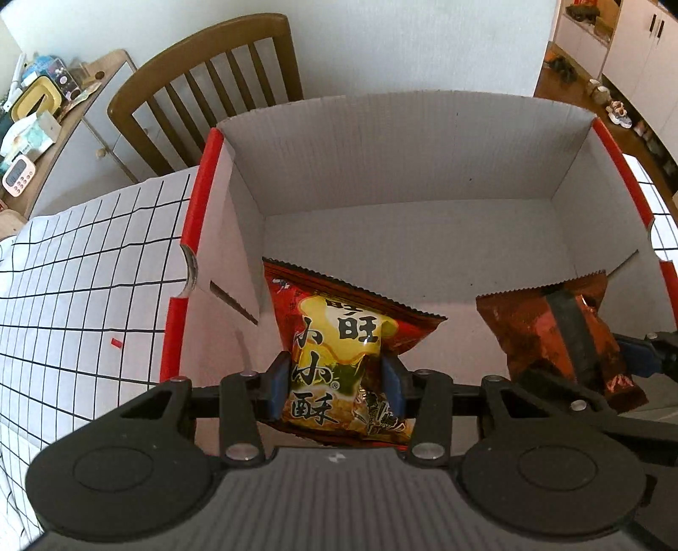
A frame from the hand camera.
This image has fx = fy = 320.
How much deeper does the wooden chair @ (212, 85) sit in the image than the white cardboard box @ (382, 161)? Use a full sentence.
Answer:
Taking the white cardboard box @ (382, 161) as the reference, the wooden chair @ (212, 85) is farther away by 40.4 cm.
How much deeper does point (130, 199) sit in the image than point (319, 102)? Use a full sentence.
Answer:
Taking point (319, 102) as the reference, point (130, 199) is farther away by 14.7 cm.
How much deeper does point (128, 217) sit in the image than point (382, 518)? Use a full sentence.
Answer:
Taking point (382, 518) as the reference, point (128, 217) is farther away by 26.6 cm.
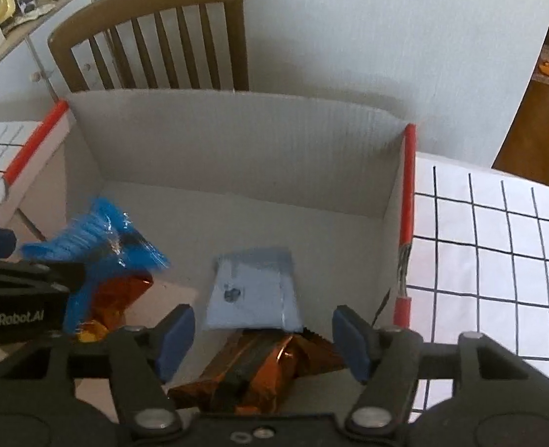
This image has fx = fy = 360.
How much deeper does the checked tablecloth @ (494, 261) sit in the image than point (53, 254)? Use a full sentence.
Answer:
Taking point (53, 254) as the reference, the checked tablecloth @ (494, 261) is farther away by 10.8 cm.
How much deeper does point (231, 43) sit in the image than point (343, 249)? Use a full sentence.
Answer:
Taking point (343, 249) as the reference, point (231, 43) is farther away by 51.3 cm.
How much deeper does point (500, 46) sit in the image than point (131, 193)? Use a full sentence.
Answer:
Taking point (131, 193) as the reference, point (500, 46) is farther away by 44.6 cm.
